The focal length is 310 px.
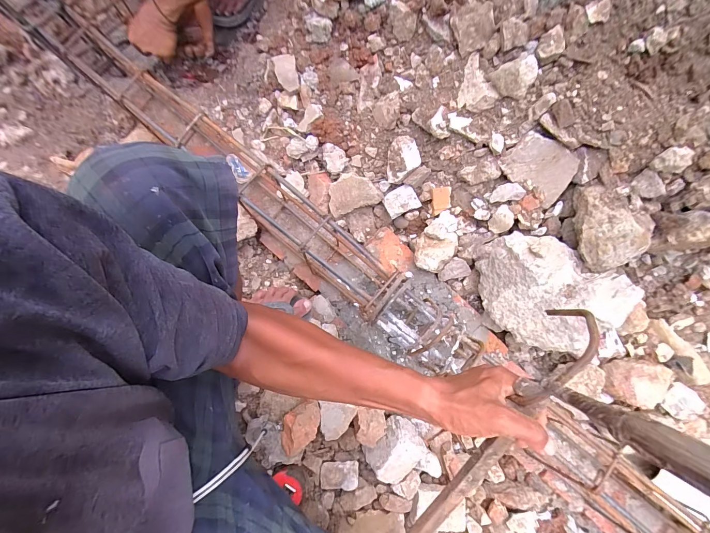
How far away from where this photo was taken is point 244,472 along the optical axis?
1.344 feet

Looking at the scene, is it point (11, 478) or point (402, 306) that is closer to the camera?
point (11, 478)

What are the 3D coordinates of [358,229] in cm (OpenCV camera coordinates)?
(0.8, -8.8, 74.8)

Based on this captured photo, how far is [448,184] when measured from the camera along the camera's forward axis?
28.09 inches

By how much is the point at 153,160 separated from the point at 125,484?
9.90 inches

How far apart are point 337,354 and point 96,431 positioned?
20.6 cm

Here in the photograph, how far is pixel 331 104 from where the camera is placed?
0.722 m

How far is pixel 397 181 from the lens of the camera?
0.705m

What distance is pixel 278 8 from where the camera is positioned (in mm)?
714

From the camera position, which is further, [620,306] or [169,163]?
[620,306]

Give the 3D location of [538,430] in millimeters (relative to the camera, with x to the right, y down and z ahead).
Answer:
(169, 152, 291)

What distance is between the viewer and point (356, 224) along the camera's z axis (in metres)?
0.749

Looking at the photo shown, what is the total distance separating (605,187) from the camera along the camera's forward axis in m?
0.583

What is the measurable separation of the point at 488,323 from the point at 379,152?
46.4cm

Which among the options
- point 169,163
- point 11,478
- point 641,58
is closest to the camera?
point 11,478

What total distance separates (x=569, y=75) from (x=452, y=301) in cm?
47.9

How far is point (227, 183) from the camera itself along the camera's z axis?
334mm

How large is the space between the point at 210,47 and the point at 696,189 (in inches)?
42.19

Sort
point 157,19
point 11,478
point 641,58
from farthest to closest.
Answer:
point 157,19, point 641,58, point 11,478

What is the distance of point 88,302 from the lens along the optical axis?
0.176 meters

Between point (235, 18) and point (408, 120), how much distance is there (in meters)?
0.582

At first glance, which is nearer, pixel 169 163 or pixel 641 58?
pixel 169 163

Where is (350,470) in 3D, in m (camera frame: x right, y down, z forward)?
(-0.008, 0.391, 0.605)
